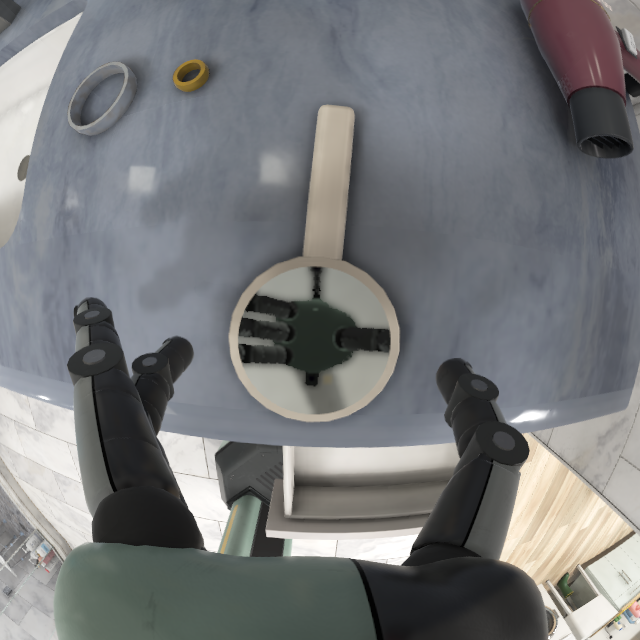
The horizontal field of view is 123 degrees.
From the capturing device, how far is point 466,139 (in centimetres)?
15.8

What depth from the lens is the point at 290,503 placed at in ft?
1.236

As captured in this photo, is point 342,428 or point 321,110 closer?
point 321,110

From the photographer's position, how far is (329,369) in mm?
170

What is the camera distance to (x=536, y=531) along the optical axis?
1.322 metres

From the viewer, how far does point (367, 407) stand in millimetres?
188

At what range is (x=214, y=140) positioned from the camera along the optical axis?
157mm

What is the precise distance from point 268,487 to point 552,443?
3.244 ft

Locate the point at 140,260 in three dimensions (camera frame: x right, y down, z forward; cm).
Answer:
(-11.8, -3.9, 17.0)

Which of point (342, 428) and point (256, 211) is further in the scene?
point (342, 428)

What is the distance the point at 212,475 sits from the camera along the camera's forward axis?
116.4 cm

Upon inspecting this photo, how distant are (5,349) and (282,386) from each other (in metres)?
0.296

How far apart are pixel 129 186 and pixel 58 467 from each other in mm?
2085

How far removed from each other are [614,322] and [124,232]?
1.349 feet

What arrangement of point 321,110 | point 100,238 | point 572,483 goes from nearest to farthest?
point 321,110 → point 100,238 → point 572,483

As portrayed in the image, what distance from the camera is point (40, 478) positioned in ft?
4.004

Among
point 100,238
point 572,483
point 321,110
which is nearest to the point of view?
point 321,110

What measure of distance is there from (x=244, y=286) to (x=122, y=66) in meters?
0.202

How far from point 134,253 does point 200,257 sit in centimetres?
5.0

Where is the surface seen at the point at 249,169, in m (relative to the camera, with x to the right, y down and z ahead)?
(-0.043, -0.091, 0.161)

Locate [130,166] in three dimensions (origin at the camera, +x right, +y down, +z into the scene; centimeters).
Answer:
(-13.1, -10.6, 15.8)

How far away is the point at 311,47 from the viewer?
0.476 ft

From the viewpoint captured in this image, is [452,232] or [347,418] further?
[347,418]
